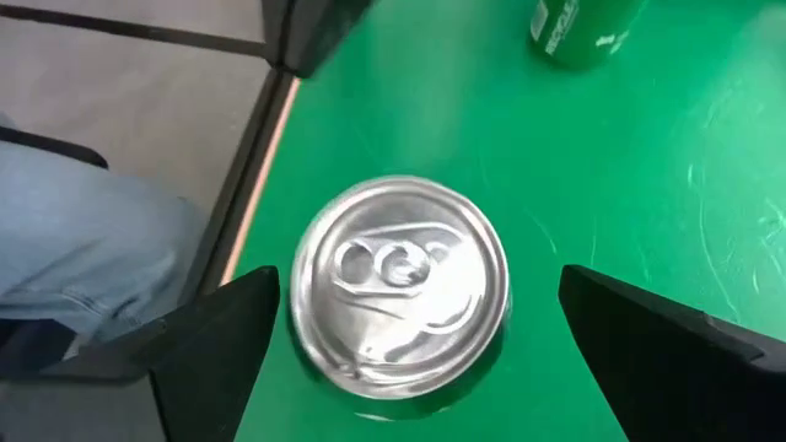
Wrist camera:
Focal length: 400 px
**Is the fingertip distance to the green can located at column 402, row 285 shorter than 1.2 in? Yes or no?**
Yes

